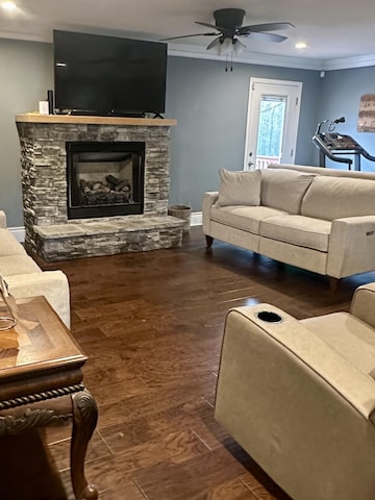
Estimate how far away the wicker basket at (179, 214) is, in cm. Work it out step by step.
Endpoints: (184, 205), (184, 233)
Physical size: about 34.8 cm
Apparent size = 233 - 205 = 28 px
Focal length: about 440 px
Distance = focal length * physical size / apparent size = 440 * 34.8 / 28 = 546.9 cm
